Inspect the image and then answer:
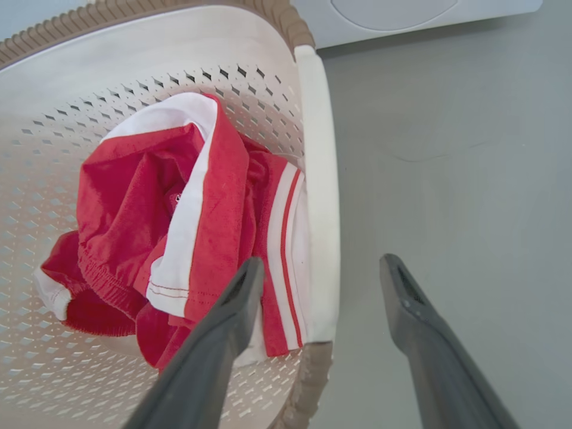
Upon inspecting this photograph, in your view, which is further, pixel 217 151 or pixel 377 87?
pixel 377 87

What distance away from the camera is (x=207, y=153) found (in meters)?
0.19

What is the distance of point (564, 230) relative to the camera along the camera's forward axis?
19.1 cm

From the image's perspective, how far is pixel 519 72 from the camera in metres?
0.22

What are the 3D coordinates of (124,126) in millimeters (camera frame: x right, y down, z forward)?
(-105, -58, 209)

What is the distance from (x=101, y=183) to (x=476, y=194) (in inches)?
10.73

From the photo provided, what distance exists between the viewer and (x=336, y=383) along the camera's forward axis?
232 mm

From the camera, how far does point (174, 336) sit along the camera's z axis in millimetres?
199

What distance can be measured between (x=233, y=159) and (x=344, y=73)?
0.16m

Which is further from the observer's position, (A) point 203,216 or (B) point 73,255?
(B) point 73,255

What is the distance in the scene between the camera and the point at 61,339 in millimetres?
254

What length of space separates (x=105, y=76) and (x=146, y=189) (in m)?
0.08

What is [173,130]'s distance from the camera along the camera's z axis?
0.21 metres

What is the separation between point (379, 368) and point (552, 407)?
0.398ft

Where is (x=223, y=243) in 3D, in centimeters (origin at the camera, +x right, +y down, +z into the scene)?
(-3.8, 1.8, 18.5)

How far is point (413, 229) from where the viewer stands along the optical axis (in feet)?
0.77

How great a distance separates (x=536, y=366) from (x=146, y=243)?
0.29 m

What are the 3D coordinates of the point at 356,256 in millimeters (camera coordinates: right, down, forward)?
(60, 36, 246)

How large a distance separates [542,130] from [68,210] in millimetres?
399

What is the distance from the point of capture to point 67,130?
0.25 metres
